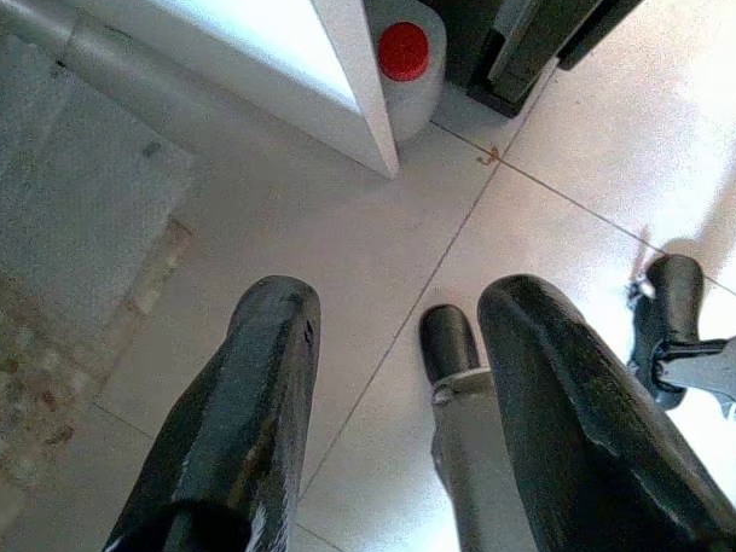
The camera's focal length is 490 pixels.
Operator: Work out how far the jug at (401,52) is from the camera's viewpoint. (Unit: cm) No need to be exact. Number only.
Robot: 39
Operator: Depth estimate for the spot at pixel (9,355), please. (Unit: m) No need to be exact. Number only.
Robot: 0.72
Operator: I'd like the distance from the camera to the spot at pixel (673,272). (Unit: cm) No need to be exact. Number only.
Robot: 61
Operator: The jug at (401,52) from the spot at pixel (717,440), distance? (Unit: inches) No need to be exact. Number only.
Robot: 25
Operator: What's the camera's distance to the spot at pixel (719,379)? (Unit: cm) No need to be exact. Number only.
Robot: 47
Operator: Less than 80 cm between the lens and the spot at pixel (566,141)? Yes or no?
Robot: Yes.
